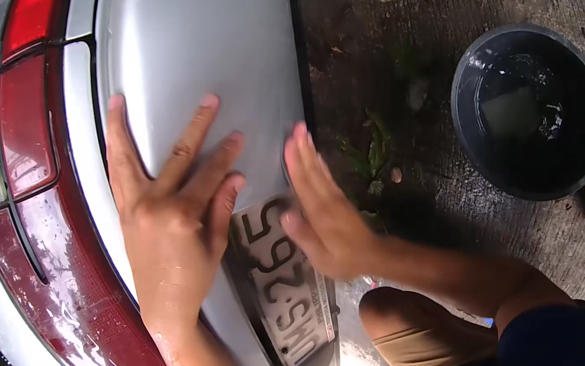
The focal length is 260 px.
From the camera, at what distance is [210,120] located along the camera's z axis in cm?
19.5

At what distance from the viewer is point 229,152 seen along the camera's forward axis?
0.209m

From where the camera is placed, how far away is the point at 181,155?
0.178 m

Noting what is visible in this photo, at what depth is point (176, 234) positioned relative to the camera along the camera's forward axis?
156 millimetres

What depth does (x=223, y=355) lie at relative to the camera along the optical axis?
0.238 m

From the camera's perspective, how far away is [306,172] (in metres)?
0.278

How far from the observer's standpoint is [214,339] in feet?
0.759

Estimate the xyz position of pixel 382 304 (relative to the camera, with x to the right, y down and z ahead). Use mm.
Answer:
(217, 304, 553)

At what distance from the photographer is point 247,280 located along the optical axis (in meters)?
0.326

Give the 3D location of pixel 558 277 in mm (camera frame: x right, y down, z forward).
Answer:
(678, 239, 346)

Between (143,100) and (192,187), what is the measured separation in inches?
4.54

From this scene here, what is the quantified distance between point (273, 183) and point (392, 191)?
561mm

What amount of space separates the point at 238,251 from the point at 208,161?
158mm

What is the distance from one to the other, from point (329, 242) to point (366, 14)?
66.0cm

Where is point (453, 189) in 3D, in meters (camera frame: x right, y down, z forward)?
(0.420, 0.011, 0.573)

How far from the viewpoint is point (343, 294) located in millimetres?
1101
